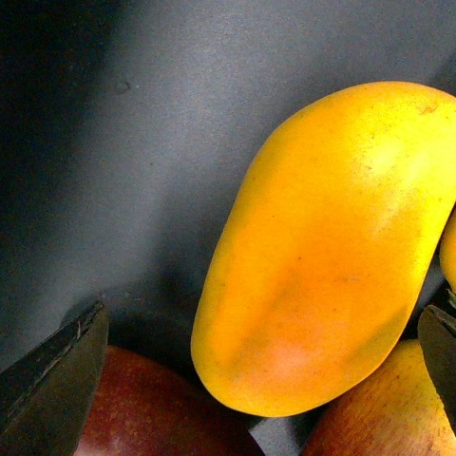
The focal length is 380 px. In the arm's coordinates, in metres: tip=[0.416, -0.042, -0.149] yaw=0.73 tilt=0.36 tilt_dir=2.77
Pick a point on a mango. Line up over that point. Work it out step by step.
Mango: at (335, 247)
Spot straight below the gripper: (261, 316)
Error right in the picture ≈ 0.017 m
Error up in the picture ≈ 0.021 m
Picture right, in the arm's axes = (cos(yaw), sin(yaw)) = (cos(0.73), sin(0.73)) = (0.745, 0.667)
Picture up, in the arm's axes = (-sin(yaw), cos(yaw)) = (-0.667, 0.745)
Move = error right × picture right + error up × picture up = 0.017 × (0.745, 0.667) + 0.021 × (-0.667, 0.745) = (-0.001, 0.027) m
New position = tip + move = (0.416, -0.042) + (-0.001, 0.027) = (0.415, -0.015) m
Distance to move = √((-0.001)² + 0.027²) = 0.027 m
Lined up before moving (within 0.02 m)? 0.027 ≥ 0.02, so no
